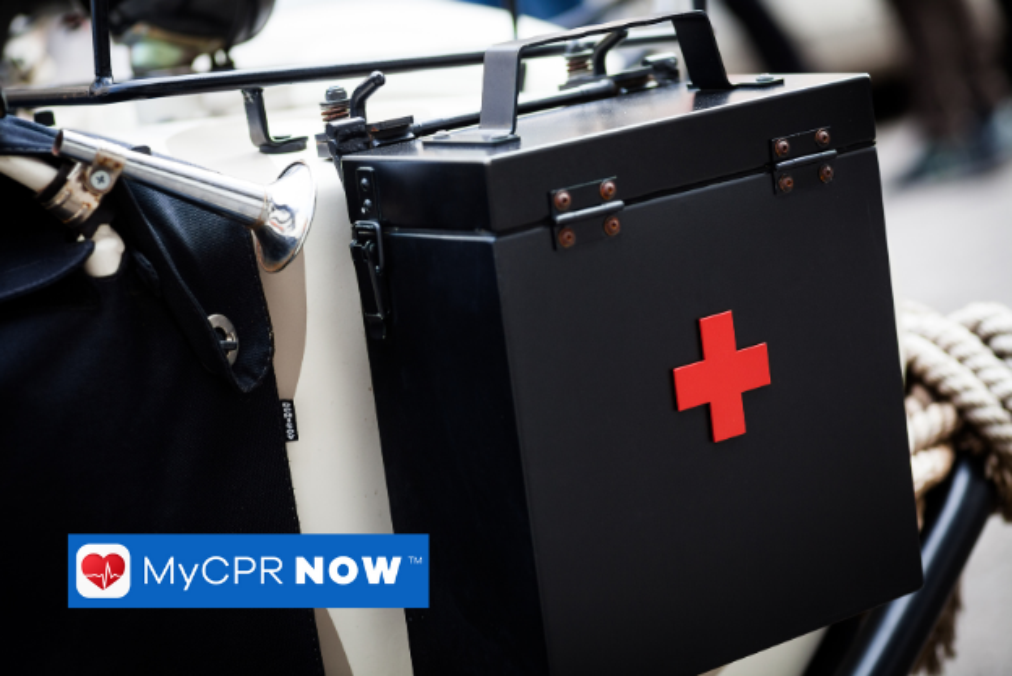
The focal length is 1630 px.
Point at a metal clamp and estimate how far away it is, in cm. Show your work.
Position in the image: (370, 276)
Endpoints: (364, 221), (378, 339)
Span in the image = √((378 - 364)² + (339 - 221)²) = 119 px
Real span ≈ 8.5 cm
Depth = focal length · real span / span in the image = 1630 · 8.5 / 119 = 116.4 cm
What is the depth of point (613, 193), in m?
1.11
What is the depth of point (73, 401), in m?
1.09
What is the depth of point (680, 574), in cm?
116.5
